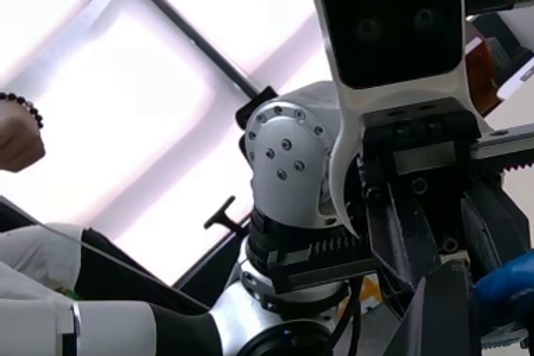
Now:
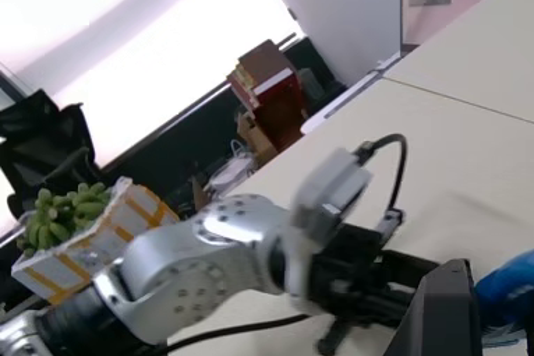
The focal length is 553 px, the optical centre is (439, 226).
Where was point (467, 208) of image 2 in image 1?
out of view
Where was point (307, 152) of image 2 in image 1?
[514, 112]
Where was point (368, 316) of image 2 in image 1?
out of view
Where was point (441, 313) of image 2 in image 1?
on the gripper
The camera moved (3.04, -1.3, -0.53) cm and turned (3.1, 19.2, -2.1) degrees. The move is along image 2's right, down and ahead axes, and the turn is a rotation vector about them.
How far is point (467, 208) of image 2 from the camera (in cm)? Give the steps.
Same point in image 1: out of view, so can't triangulate
Estimated depth ≈ 43.2 cm
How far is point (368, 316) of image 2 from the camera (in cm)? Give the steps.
Same point in image 1: out of view, so can't triangulate
Estimated depth ≈ 33.1 cm
